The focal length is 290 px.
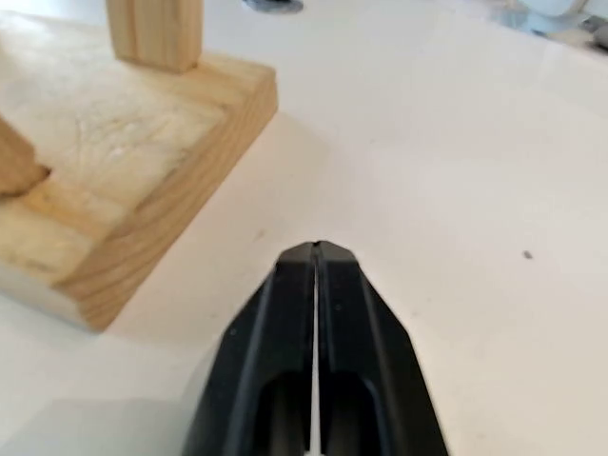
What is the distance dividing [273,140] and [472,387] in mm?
138

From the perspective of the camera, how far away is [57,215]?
0.088 meters

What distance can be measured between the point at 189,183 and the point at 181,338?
0.188 feet

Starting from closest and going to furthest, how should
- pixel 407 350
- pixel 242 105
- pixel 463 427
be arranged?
pixel 407 350
pixel 463 427
pixel 242 105

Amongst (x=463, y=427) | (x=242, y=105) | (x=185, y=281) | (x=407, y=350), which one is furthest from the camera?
(x=242, y=105)

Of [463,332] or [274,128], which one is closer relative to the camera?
[463,332]

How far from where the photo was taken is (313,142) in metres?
0.158

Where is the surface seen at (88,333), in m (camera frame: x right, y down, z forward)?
(-0.067, 0.033, 0.090)

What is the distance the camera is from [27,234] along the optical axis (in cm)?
8.3

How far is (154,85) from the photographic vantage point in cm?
13.5

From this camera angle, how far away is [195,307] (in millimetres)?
98

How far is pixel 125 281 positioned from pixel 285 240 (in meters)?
0.057

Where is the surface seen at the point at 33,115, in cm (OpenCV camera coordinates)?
(-10.6, -4.4, 11.6)

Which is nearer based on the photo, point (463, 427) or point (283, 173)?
point (463, 427)

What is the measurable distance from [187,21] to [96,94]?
2.04 inches

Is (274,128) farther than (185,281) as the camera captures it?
Yes

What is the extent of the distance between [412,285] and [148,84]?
0.143 m

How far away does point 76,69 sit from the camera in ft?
0.464

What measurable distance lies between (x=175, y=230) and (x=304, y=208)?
53 millimetres

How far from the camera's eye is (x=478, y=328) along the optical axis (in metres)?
0.099

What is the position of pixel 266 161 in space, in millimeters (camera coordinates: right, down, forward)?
(-19, -33, 147)

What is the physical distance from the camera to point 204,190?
0.124 meters

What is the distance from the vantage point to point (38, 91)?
0.417 ft
